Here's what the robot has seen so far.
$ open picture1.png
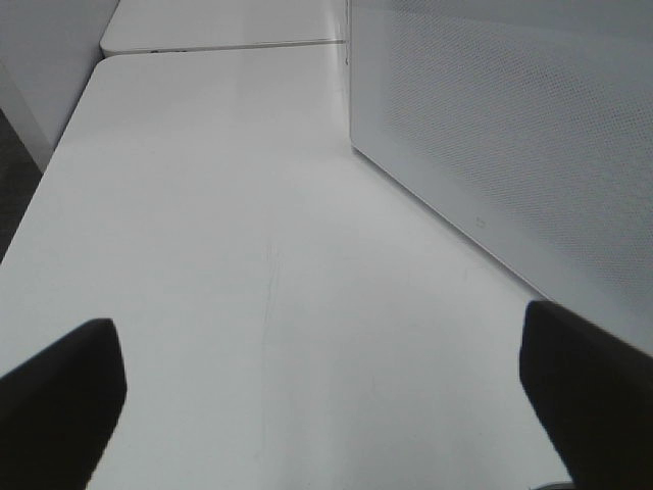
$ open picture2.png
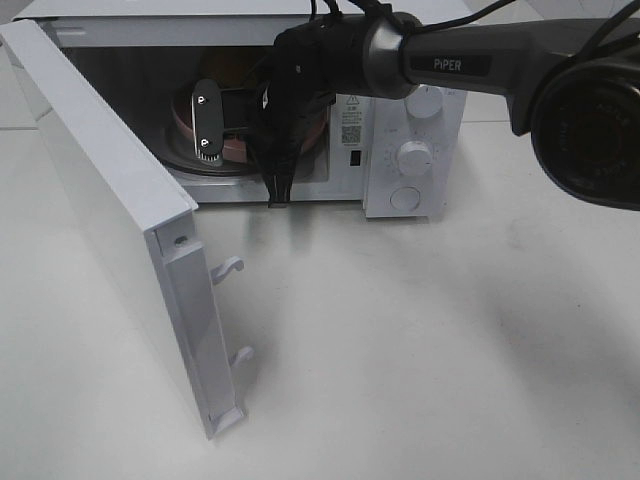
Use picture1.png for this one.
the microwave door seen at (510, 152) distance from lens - 362 millimeters
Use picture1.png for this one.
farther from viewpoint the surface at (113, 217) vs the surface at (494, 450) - the surface at (113, 217)
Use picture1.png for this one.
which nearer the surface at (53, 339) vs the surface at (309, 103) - the surface at (53, 339)
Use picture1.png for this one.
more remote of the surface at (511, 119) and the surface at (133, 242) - the surface at (133, 242)
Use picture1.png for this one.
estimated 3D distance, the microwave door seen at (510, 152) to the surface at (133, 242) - 345 millimeters
